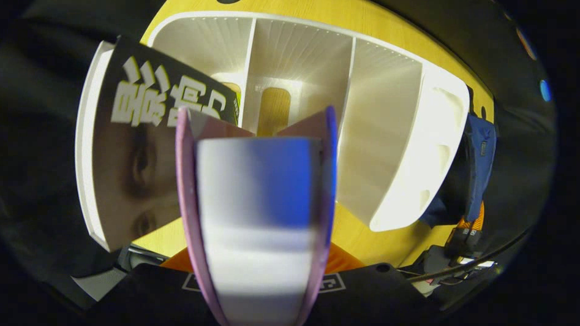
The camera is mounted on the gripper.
Give the depth of pixel (x=362, y=26) relative to the camera. Measure in mm.
Answer: 296 millimetres.
Which of pixel (x=414, y=186) and pixel (x=290, y=108) is at the greater distance from the camera?
Answer: Pixel (x=290, y=108).
I need to know which of pixel (x=409, y=133) and pixel (x=96, y=170) is farther from the camera.
Answer: Pixel (x=409, y=133).
In terms of depth, which comes first from the camera: pixel (x=266, y=49) or pixel (x=320, y=67)?
Answer: Pixel (x=266, y=49).
